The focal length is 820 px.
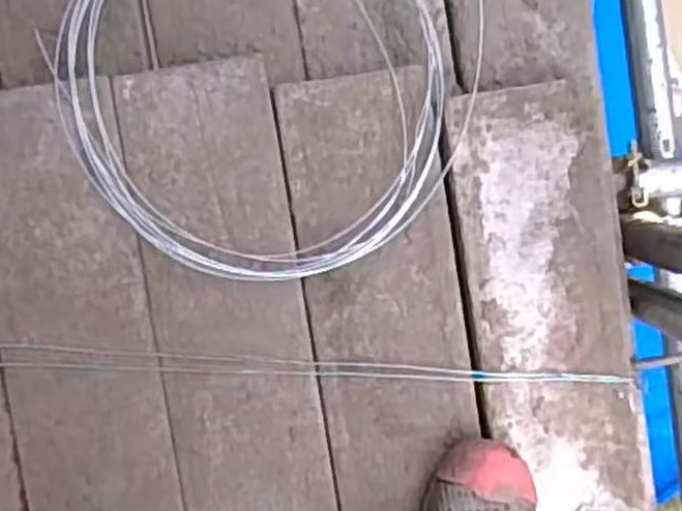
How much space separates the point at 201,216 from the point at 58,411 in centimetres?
24.6

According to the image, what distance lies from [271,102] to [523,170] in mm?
261

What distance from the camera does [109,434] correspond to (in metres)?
0.840

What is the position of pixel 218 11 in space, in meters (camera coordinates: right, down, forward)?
(-0.128, -0.255, 0.843)

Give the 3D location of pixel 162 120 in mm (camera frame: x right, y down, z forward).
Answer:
(-177, -134, 807)

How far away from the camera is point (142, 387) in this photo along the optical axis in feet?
2.743

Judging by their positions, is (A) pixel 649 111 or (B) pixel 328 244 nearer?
(B) pixel 328 244

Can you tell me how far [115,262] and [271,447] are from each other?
0.806ft

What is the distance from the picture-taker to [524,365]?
850mm

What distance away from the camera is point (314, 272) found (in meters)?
0.822

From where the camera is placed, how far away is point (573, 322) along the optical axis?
846 mm

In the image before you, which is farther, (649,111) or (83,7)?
(649,111)

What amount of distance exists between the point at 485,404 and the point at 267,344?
0.234 metres

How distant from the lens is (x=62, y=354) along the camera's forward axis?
834 mm

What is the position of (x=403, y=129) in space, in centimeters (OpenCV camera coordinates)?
(6.2, -12.5, 80.3)

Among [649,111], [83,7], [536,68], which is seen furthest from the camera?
[649,111]

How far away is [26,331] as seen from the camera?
2.731ft

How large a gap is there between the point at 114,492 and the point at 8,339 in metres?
0.189

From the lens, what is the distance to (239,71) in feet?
2.625

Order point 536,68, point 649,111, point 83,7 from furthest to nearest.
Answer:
point 649,111
point 536,68
point 83,7

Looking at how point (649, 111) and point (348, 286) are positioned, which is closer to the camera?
point (348, 286)

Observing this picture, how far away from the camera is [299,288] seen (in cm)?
82.6

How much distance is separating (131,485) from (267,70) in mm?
445
